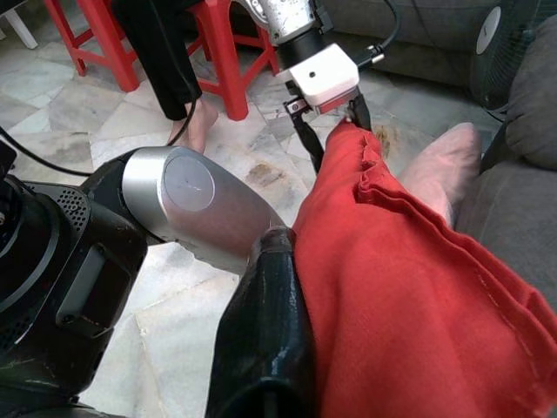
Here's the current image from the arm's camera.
Q: distance between the point at (322, 23) and the point at (441, 163), in millimetres? Leave out the unit.
566
What's the distance to the point at (322, 23) from the camera position, in millimetres? Leave out the unit.
331
Report the point-to-point distance between the point at (172, 97) and the point at (357, 285). In millimetres, please. Leave out the unit.
1129
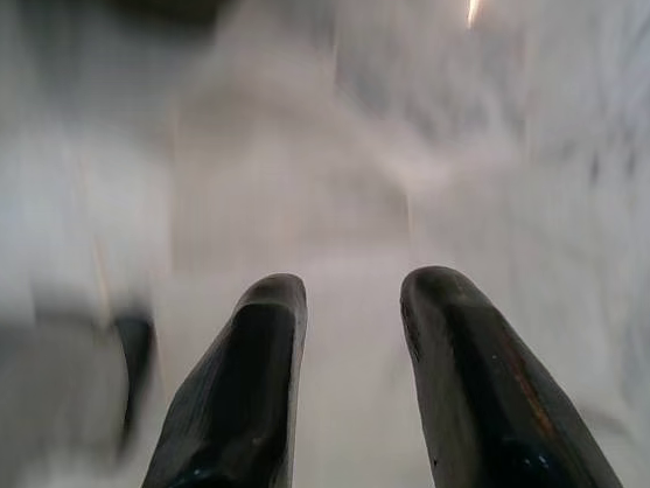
Q: distance between the point at (550, 249) and the point at (397, 18), in millimetres? Leave out the unit.
456
What's the distance to the point at (397, 18) from the camera position, in millimetres? Leave out the unit.
746
Report the point-to-point distance between the point at (502, 21) and the point at (512, 202). In millimetres, please. Leave out the unit.
313
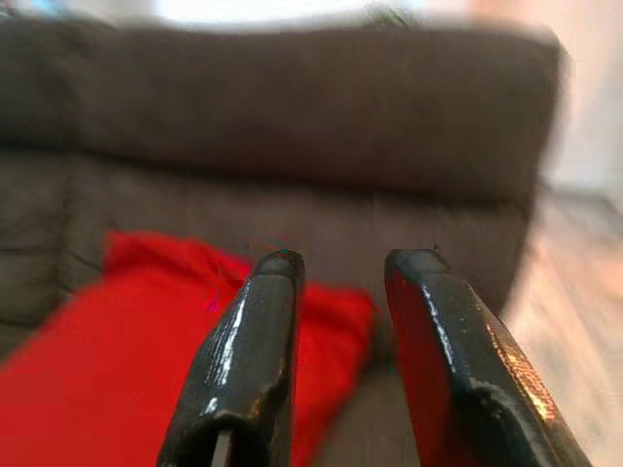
Q: distance between the point at (247, 251) and the point at (209, 340), in millimetres? Leave out the unit.
474
What's the distance to the point at (516, 200) from the camera position, in millimetres? Leave out the unit.
463
Report the point-to-point distance between the point at (288, 230) and the point at (69, 423). In millimetres, please. Leave out the unit.
305
